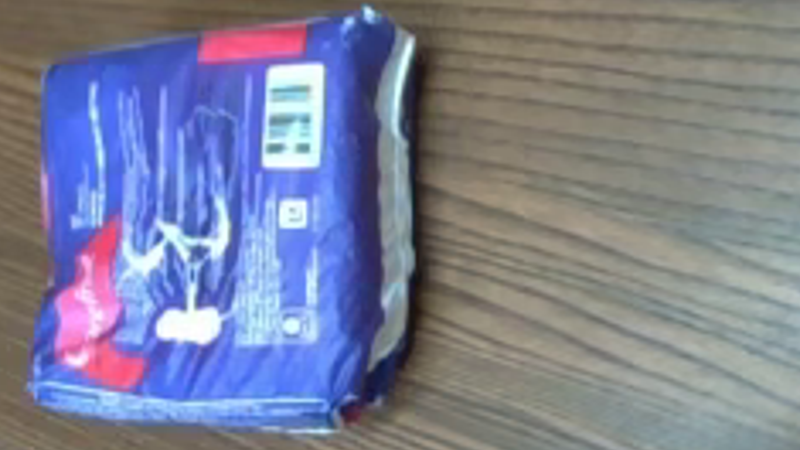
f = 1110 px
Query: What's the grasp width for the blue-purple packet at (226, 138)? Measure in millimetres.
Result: 119 mm
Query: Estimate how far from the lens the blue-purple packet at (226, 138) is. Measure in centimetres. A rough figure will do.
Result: 34 cm
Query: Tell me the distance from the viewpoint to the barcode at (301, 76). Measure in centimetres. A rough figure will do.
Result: 34 cm
